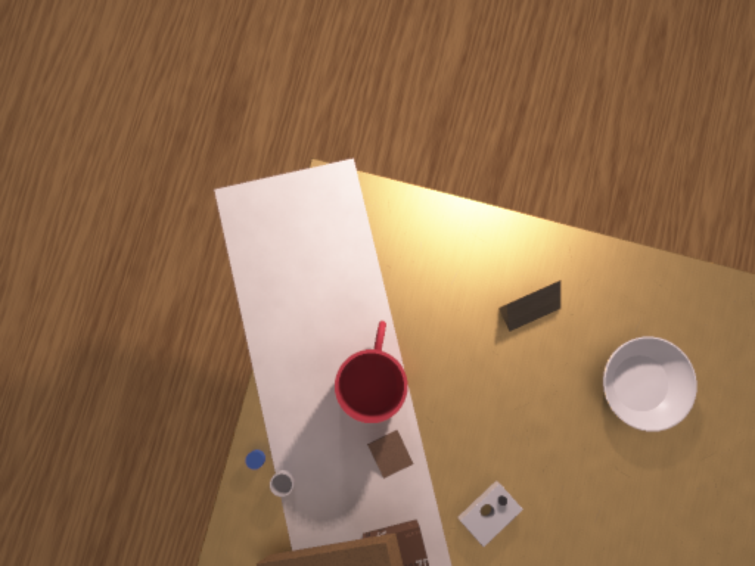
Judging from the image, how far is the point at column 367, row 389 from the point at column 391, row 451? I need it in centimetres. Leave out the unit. 8.8
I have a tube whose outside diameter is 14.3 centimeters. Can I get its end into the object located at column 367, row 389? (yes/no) no
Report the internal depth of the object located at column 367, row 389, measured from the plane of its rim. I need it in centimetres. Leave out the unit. 8.4
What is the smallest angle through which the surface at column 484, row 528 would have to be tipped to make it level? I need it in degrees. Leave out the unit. 0
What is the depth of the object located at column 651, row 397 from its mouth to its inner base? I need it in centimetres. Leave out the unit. 3.3
